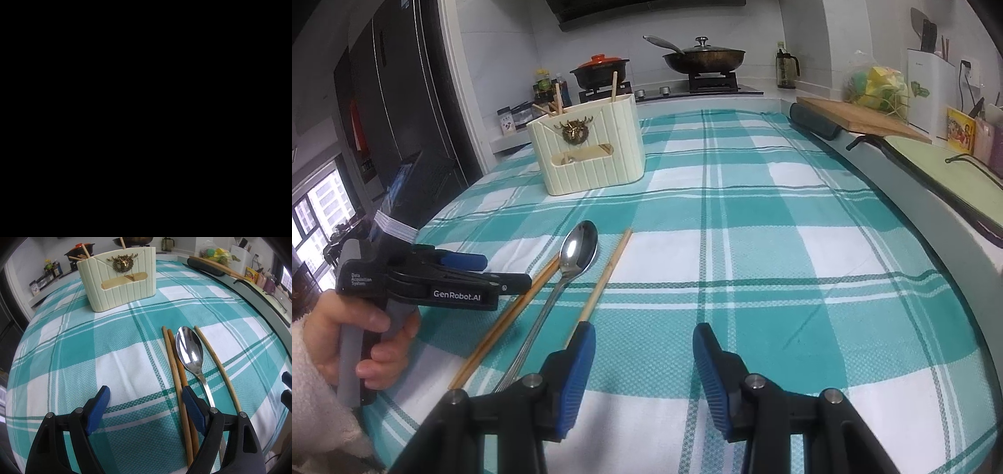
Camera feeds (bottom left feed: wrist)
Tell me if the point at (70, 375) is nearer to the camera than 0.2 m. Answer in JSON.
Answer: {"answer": true}
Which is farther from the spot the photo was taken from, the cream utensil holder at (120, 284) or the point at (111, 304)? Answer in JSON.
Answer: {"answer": "point at (111, 304)"}
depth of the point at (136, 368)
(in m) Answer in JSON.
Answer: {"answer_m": 0.141}
